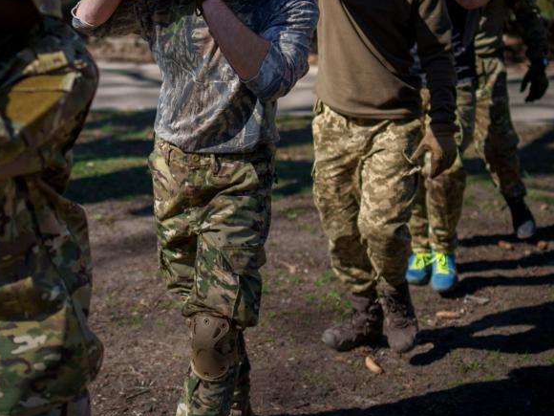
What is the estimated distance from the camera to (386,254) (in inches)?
202

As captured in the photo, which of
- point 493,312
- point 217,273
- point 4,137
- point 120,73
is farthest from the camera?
point 120,73

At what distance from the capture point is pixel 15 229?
100 inches

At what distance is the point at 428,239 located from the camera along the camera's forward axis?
21.7ft

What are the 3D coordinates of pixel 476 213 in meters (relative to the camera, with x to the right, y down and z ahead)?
(1.76, 0.05, 8.32)

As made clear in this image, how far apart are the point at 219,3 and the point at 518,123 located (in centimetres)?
911

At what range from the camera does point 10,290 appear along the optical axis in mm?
2542

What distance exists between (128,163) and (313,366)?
194 inches

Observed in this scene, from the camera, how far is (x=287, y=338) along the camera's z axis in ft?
18.3

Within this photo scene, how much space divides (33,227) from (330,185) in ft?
9.12

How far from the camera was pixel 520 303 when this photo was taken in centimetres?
632

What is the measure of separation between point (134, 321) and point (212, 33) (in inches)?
110

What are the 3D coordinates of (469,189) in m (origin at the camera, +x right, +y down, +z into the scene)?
(1.85, -0.18, 9.00)

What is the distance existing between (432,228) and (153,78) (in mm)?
9725

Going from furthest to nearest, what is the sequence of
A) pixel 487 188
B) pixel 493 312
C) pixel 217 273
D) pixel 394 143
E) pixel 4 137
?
pixel 487 188 > pixel 493 312 > pixel 394 143 > pixel 217 273 > pixel 4 137

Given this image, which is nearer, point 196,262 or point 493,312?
point 196,262

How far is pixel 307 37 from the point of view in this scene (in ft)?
12.0

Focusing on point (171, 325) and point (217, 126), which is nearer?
point (217, 126)

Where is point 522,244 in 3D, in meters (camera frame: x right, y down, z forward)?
(1.97, 0.29, 7.56)

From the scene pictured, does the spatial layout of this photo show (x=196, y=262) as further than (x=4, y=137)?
Yes

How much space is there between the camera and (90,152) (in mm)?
10133

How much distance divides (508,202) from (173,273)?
4.23 m

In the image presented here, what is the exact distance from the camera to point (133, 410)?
4627mm
